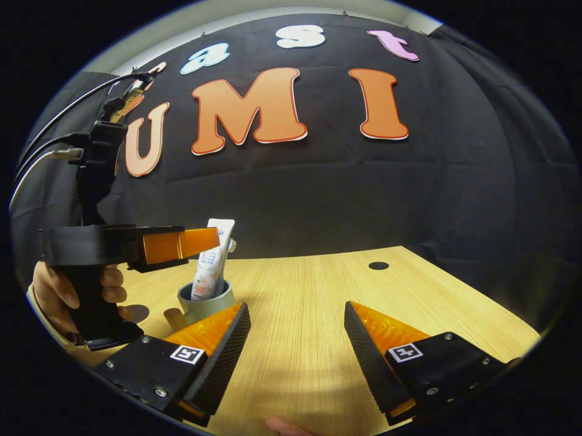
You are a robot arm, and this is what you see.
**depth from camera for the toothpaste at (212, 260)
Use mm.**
About 226 millimetres.

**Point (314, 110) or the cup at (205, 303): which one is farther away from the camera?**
The farther one is point (314, 110).

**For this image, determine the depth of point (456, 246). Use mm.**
The camera is 503 millimetres from point (456, 246).

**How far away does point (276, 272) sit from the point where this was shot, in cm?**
It's 48.2 centimetres away.

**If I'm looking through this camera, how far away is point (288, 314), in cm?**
28.5 centimetres from the camera.

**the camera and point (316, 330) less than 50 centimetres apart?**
Yes.

